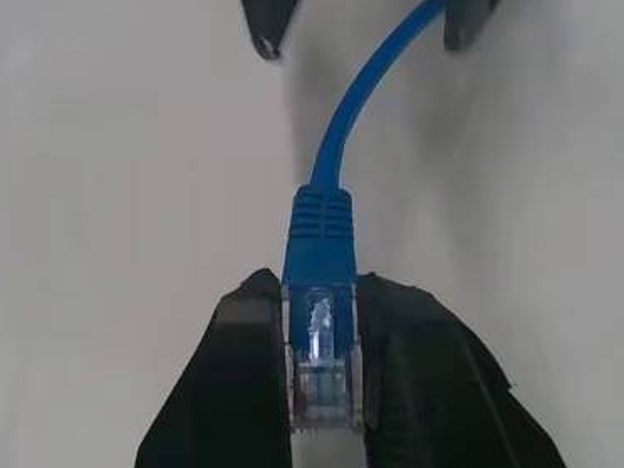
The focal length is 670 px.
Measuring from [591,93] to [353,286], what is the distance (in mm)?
118

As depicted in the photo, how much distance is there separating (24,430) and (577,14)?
0.196m

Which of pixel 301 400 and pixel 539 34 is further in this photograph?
pixel 539 34

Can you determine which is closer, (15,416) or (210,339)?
(210,339)

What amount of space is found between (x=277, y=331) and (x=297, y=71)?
6.46 inches

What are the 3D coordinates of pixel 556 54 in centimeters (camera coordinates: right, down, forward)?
(6.8, -5.0, 19.1)

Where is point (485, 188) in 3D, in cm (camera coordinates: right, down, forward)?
(4.4, -1.1, 17.2)

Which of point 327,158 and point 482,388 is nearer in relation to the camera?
point 482,388

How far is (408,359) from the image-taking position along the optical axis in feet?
0.242

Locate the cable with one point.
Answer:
(354, 99)

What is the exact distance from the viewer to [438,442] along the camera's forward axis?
0.214 ft

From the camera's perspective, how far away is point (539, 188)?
0.167 m

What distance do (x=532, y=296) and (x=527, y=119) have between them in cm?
5.4

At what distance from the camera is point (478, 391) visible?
0.230 ft

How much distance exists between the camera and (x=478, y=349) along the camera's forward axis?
0.077 metres

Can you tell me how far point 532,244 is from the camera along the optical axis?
6.25 inches

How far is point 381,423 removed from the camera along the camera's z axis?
0.080 metres

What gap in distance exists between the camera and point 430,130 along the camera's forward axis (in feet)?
0.623
